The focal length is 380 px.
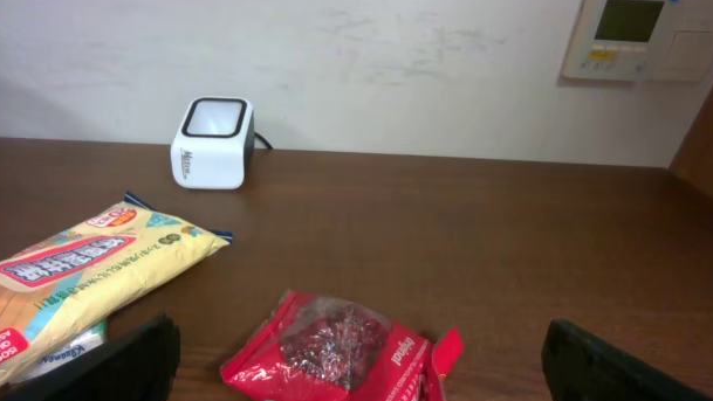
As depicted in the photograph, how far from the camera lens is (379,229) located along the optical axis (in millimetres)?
439

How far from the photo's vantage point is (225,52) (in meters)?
0.552

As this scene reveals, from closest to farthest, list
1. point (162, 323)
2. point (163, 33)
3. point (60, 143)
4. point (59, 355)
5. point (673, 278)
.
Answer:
point (162, 323)
point (59, 355)
point (673, 278)
point (163, 33)
point (60, 143)

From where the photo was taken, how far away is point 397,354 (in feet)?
0.809

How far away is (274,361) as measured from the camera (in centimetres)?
23.9

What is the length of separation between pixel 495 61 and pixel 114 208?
0.525 m

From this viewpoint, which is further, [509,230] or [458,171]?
[458,171]

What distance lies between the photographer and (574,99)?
581 millimetres

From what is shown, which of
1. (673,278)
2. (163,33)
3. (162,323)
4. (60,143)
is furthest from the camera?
(60,143)

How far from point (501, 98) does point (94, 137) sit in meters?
0.658

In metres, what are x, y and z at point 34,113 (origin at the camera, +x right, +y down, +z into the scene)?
(-0.510, -0.137, 0.599)

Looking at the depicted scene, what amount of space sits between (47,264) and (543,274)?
0.429m

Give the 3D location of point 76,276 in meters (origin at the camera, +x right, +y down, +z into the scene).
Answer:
(-0.197, 0.054, 0.266)

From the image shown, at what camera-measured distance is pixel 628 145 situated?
62.1 centimetres

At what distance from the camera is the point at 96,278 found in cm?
26.8

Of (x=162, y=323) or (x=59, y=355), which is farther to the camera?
(x=59, y=355)

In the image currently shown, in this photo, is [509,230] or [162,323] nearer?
[162,323]

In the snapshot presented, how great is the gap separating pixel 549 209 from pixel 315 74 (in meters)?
0.382

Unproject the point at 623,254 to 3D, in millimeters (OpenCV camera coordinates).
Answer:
(300, 61, 421)

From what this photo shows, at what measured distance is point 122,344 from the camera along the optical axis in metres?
0.075

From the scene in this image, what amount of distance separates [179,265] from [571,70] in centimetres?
57.4

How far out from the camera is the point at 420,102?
588 millimetres

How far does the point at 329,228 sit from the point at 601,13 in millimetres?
468
